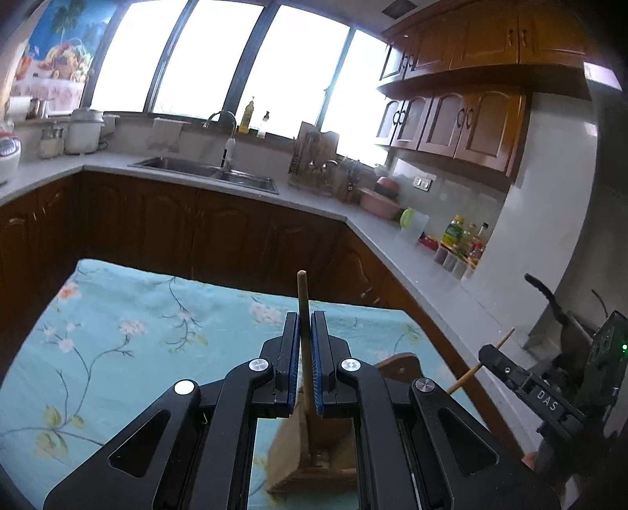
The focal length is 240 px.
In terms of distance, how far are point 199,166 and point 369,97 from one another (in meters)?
1.35

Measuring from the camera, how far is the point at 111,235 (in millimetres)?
959

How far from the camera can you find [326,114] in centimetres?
155.2

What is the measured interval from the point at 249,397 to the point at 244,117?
5.264 ft

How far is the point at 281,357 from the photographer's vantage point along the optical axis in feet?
0.29

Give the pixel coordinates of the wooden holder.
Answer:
(314, 450)

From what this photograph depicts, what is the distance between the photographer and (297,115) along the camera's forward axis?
1.52 meters

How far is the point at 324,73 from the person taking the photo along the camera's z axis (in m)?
1.40

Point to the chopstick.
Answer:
(303, 314)

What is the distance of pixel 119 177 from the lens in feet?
2.79

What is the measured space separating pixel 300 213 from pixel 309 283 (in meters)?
0.39

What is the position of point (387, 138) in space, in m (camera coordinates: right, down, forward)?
(0.549, -0.770, 1.363)

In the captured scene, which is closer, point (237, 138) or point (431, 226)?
point (431, 226)

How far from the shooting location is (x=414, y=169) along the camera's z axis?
4.925 ft

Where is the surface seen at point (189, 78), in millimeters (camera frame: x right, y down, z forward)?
(-812, -1289, 1239)

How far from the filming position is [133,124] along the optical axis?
1.17 meters

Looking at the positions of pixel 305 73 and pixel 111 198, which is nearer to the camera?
pixel 111 198

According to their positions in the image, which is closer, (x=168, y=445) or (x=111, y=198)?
(x=168, y=445)

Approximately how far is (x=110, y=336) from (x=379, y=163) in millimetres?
1855
